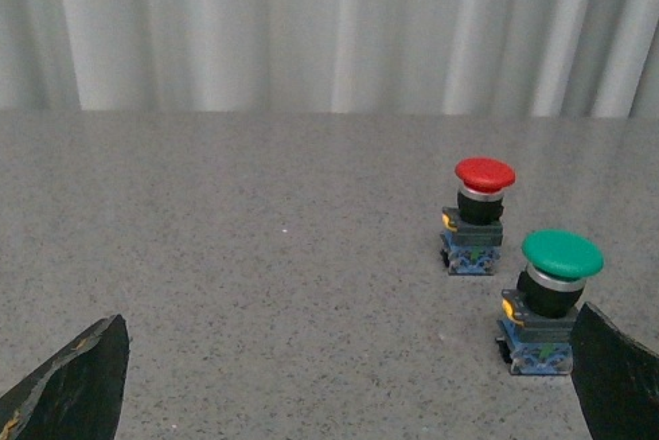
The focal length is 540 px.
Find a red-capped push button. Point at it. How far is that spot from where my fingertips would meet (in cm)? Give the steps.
Where the fingertips would meet: pixel (338, 328), depth ≈ 10.2 cm
Red-capped push button: pixel (484, 174), depth ≈ 33.9 cm
Ahead = object depth − fingertip depth = 33.9 − 10.2 = 23.7 cm
Right of the fingertips ≈ 11.3 cm
Down from the fingertips ≈ -4.7 cm
Straight-line distance = √(ahead² + right² + down²) = √(23.7² + 11.3² + (-4.7)²) = 26.7 cm
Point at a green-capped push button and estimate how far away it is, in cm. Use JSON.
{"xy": [558, 253], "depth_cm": 26.1}
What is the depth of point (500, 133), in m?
0.622
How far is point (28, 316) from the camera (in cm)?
33.1
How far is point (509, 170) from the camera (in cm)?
34.5
